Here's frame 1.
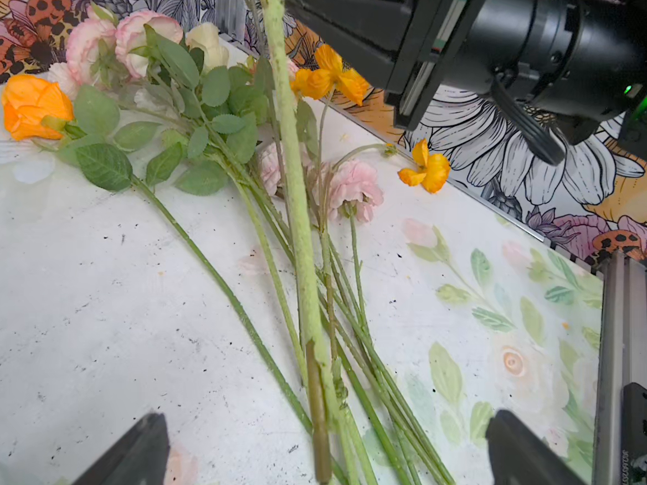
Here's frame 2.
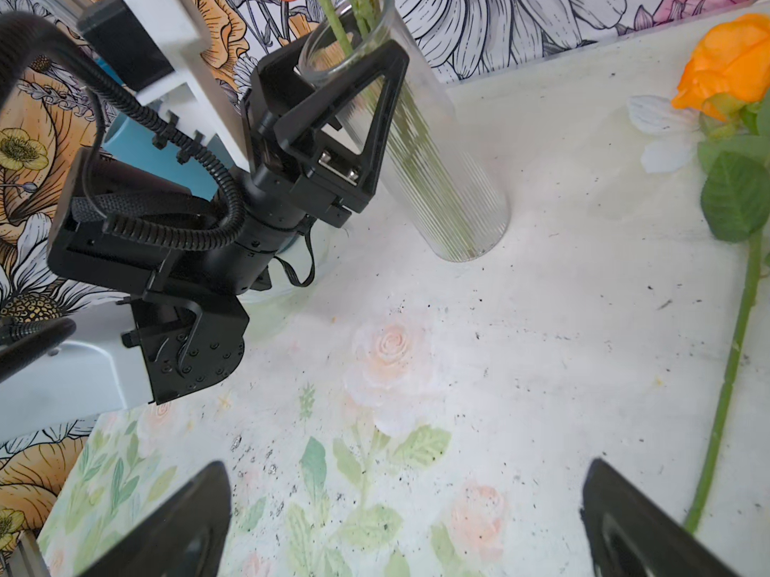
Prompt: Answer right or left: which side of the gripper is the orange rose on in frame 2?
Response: right

